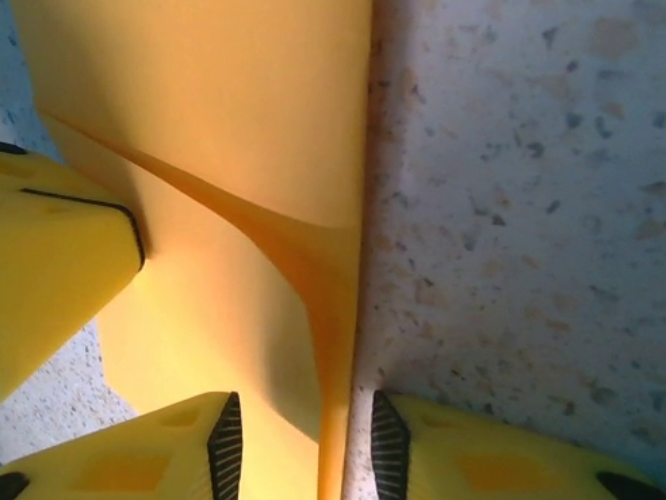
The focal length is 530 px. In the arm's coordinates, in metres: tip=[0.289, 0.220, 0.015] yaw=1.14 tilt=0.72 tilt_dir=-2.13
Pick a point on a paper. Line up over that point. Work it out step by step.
Paper: pixel (205, 53)
Spot straight below the gripper: (332, 398)
Error right in the image ~ -0.026 m
Error up in the image ~ 0.061 m
Image right, in the arm's axes = (cos(yaw), sin(yaw)) = (cos(1.14), sin(1.14)) = (0.418, 0.909)
Image up, in the arm's axes = (-sin(yaw), cos(yaw)) = (-0.909, 0.418)
Move = error right * image right + error up * image up = -0.026 * (0.418, 0.909) + 0.061 * (-0.909, 0.418) = (-0.066, 0.002) m
New position = tip + move = (0.289, 0.220) + (-0.066, 0.002) = (0.223, 0.222) m
Length of the move = sqrt((-0.066)**2 + 0.002**2) = 0.066 m
Lined up before moving (within 0.02 m)? 0.066 >= 0.02, so no
